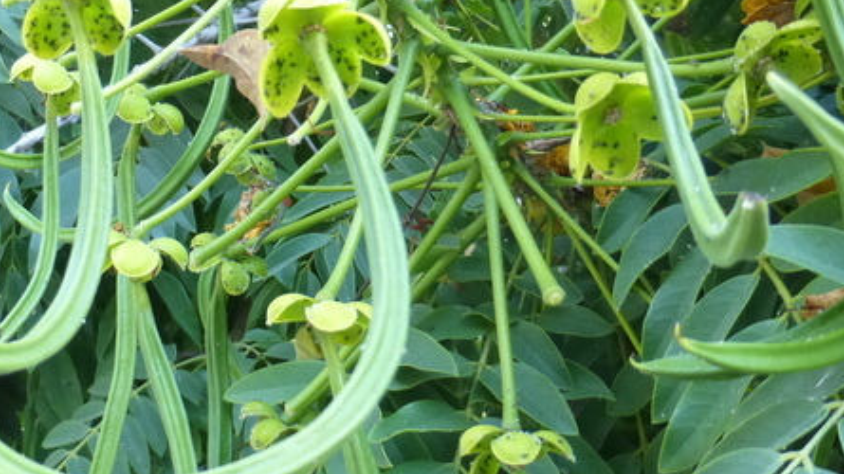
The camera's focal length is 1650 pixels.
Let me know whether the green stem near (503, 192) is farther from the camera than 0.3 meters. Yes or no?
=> Yes
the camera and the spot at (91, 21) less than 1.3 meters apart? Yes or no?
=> Yes
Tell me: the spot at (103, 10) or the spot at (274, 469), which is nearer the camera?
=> The spot at (274, 469), I think.
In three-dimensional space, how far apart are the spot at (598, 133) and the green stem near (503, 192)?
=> Best guess: 0.056 meters.
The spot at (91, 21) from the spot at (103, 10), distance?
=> 0.006 meters
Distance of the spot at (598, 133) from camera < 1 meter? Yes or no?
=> Yes
